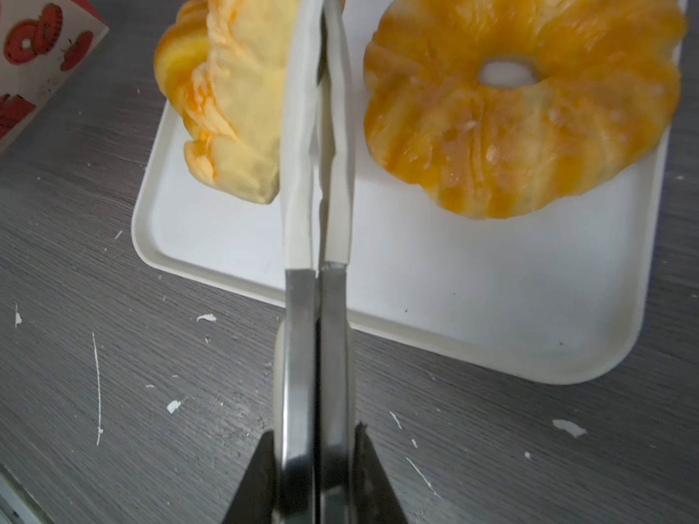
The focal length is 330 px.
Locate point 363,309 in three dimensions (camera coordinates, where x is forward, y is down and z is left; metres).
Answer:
(0.197, 0.026, -0.007)

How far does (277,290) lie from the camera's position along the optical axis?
210 mm

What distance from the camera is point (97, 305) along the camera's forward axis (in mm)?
250

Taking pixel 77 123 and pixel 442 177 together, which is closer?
pixel 442 177

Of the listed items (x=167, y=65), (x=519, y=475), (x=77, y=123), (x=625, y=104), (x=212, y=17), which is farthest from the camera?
(x=77, y=123)

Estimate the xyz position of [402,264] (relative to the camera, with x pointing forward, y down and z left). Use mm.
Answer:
(196, 2, -29)

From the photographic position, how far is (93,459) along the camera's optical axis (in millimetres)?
228

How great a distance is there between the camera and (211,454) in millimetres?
207

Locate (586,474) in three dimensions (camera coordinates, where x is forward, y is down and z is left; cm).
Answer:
(16.4, 9.0, -10.6)

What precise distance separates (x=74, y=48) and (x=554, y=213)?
0.41m

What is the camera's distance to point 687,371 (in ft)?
0.53

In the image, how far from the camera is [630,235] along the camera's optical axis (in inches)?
6.80

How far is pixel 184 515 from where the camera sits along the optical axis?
0.20 meters

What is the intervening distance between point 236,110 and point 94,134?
0.843 ft

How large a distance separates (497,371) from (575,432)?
3.8cm

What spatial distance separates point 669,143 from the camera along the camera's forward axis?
179mm

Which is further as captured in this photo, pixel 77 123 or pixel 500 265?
pixel 77 123

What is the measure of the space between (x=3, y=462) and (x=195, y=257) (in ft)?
0.78

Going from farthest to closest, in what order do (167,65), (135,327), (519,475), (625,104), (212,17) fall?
(135,327), (167,65), (519,475), (625,104), (212,17)

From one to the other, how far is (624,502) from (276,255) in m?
0.20

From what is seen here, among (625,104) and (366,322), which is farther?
(366,322)

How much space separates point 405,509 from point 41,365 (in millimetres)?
301

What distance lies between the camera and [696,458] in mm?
157
